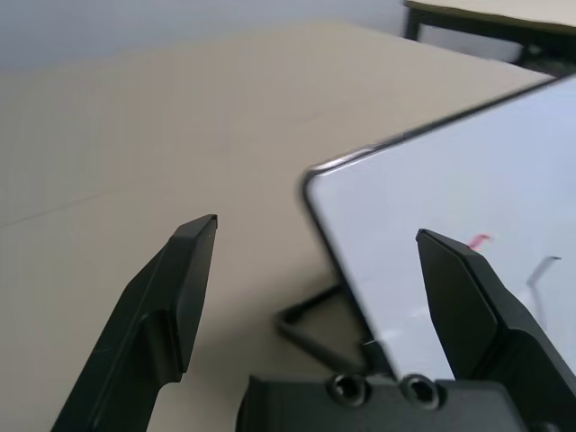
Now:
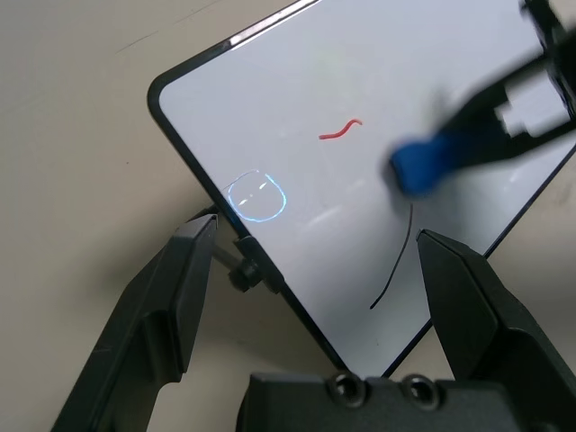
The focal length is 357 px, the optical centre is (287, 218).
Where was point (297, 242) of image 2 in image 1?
hidden
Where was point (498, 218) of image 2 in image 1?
out of view
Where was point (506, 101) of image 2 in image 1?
out of view
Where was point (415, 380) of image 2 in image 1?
on the gripper
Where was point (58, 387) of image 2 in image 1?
out of view
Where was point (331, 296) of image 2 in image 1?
hidden
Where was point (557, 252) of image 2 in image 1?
out of view
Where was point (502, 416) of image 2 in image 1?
on the gripper
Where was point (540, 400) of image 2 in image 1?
on the gripper
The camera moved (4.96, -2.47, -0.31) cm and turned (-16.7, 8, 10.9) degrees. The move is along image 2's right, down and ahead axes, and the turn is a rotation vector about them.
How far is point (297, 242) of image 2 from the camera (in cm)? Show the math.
Match in image 1: hidden, so can't triangulate
Estimated depth ≈ 18.6 cm
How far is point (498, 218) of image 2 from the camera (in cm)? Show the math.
Match in image 1: out of view, so can't triangulate
Estimated depth ≈ 26.5 cm
